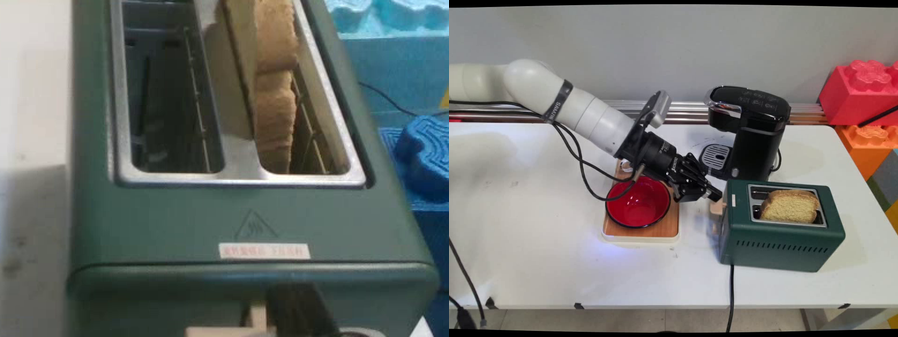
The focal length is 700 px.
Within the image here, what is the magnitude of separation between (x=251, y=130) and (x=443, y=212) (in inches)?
25.31

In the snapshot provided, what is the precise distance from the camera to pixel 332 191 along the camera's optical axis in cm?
25.6

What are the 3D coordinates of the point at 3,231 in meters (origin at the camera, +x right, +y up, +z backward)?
(-0.136, -0.039, -0.420)

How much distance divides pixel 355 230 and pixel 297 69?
10.2 centimetres

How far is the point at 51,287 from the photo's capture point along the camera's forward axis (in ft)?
1.296

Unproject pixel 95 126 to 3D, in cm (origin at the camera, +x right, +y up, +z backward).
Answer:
(-4.9, 1.6, -26.1)

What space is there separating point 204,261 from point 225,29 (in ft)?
0.427

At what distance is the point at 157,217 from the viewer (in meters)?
0.233

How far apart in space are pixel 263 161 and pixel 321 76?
5.3cm

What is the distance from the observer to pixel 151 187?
0.796ft

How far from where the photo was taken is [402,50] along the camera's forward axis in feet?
3.622

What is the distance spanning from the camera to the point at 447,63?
1.140m

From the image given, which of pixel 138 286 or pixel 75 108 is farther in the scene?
pixel 75 108

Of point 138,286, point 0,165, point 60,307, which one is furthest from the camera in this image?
point 0,165

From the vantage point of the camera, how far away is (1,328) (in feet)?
1.215

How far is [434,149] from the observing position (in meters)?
0.868

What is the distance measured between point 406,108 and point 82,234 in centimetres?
103.1

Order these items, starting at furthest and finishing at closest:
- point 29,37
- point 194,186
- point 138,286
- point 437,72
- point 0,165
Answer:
1. point 437,72
2. point 29,37
3. point 0,165
4. point 194,186
5. point 138,286

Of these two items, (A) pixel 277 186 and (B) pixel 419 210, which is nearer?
(A) pixel 277 186

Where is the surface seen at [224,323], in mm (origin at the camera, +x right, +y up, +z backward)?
(0, -53, -235)

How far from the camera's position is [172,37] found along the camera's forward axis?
357 millimetres

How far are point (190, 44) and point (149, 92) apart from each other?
55 mm

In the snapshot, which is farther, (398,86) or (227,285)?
(398,86)
